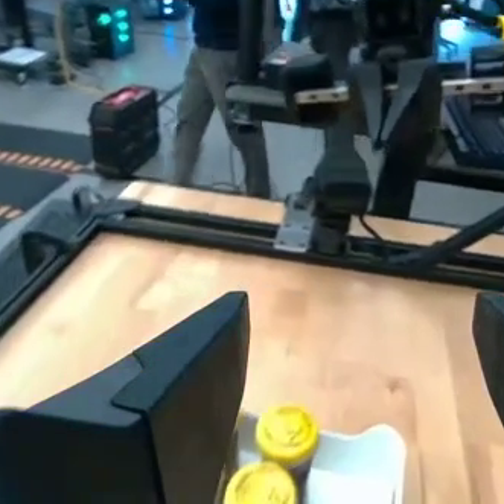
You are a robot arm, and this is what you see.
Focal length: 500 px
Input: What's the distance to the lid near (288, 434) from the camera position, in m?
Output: ~0.376 m
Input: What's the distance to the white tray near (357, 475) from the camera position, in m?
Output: ~0.463 m
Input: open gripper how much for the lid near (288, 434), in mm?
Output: ~48 mm
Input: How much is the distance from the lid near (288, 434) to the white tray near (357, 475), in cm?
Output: ~12.9 cm
